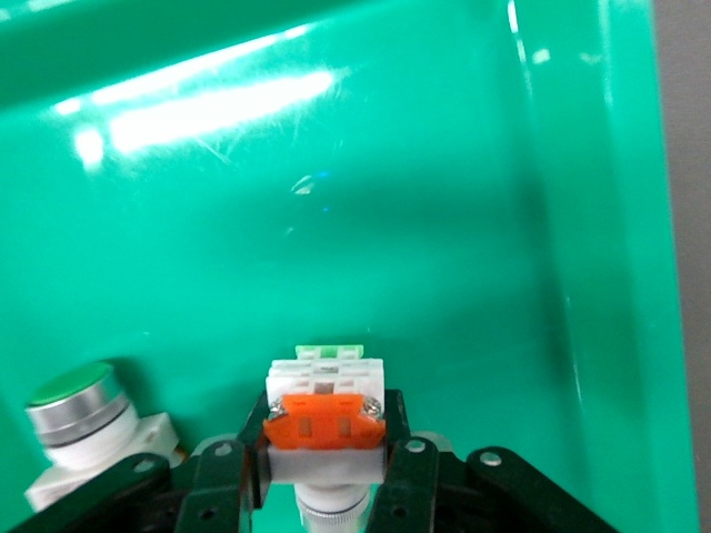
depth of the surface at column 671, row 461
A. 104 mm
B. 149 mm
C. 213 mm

B

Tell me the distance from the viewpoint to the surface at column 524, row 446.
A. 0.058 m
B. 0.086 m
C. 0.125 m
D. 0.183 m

D

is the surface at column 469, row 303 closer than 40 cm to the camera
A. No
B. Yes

B

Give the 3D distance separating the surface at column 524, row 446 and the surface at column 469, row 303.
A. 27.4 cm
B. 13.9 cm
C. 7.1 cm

C

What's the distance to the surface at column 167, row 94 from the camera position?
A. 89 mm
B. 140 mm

B

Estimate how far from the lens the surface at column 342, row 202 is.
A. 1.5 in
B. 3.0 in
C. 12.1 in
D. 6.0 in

D

